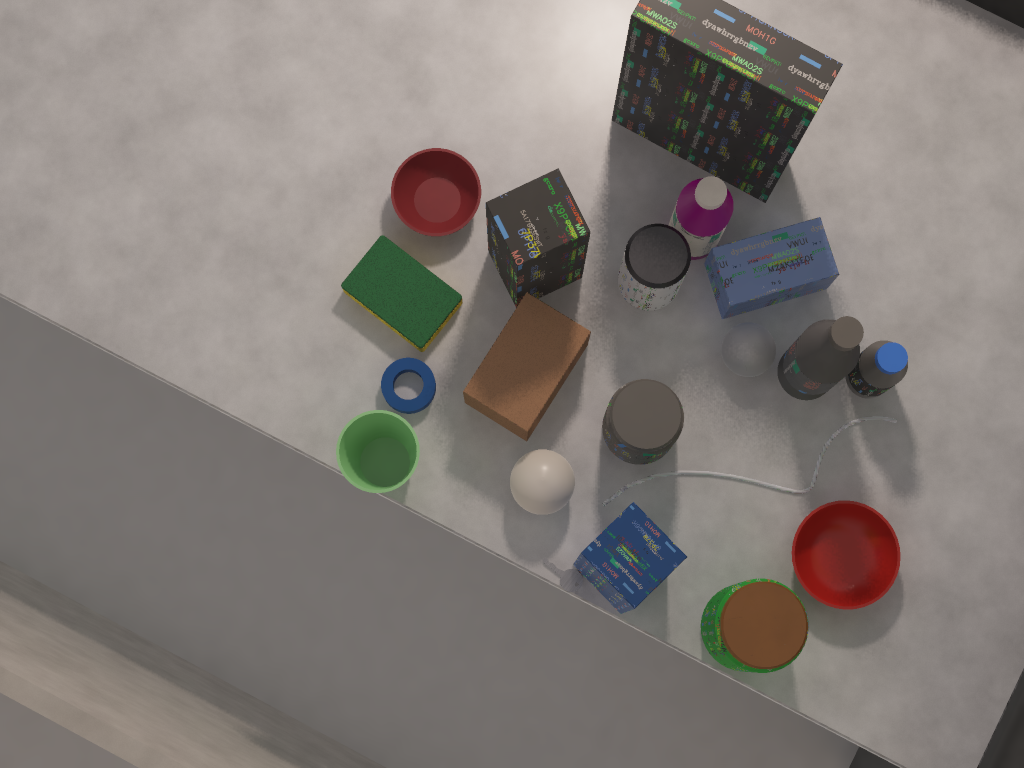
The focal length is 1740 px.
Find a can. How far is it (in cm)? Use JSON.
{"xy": [653, 266], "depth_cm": 172.7}
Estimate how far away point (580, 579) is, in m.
1.80
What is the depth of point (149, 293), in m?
1.85
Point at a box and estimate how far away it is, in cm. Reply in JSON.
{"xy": [526, 366], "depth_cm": 175.4}
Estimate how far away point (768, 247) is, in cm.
178.1
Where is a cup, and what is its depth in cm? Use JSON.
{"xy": [377, 451], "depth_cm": 181.7}
